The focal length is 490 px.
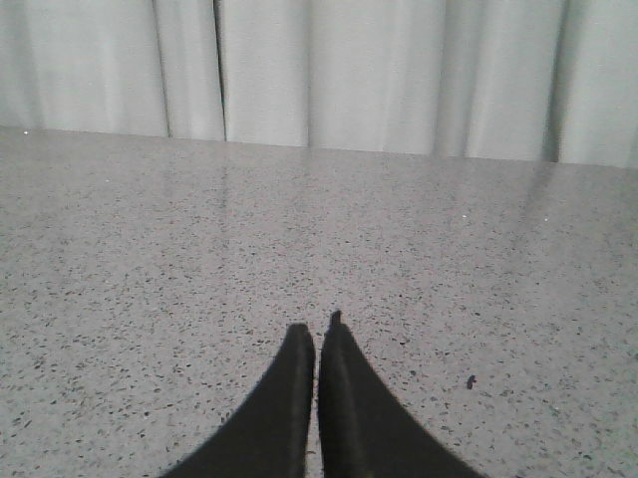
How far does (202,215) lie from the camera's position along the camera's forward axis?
40.8 centimetres

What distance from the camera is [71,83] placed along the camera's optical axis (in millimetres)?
619

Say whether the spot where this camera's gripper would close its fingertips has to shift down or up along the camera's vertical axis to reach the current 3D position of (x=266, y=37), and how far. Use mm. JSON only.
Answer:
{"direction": "up", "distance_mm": 244}

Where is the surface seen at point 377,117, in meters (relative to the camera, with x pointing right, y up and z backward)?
(0.072, 0.127, -0.611)

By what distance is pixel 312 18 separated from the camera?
592mm

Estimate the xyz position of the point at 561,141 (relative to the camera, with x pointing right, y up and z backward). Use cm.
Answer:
(30.2, 9.7, -61.8)

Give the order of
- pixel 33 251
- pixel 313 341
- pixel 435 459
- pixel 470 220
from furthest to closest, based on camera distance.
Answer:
1. pixel 470 220
2. pixel 33 251
3. pixel 313 341
4. pixel 435 459

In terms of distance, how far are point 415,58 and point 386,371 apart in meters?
0.428

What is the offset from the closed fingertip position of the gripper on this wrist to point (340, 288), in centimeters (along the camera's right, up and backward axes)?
(1.4, -1.1, -19.5)

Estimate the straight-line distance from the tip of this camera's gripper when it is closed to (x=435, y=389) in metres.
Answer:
0.137

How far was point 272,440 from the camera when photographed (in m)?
0.068

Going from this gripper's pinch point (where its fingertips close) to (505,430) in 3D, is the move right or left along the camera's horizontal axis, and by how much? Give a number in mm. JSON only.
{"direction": "right", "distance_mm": 80}

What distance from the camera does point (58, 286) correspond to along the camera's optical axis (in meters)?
0.302

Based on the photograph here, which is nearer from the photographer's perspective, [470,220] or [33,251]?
[33,251]

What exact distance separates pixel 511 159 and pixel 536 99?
0.076 m

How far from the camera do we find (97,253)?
34.0 cm

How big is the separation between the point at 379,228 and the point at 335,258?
6.7 cm

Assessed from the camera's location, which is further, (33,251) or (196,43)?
(196,43)

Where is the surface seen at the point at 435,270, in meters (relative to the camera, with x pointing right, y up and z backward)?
(0.080, -0.035, -0.340)

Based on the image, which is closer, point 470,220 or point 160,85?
point 470,220

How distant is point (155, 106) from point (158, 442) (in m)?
0.500

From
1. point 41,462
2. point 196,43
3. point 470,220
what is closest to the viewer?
point 41,462

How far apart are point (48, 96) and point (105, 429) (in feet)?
1.816

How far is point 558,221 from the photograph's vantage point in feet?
1.432

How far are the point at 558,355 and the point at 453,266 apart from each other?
10.0 centimetres

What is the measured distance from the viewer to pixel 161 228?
0.381 metres

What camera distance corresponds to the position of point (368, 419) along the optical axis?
75 millimetres
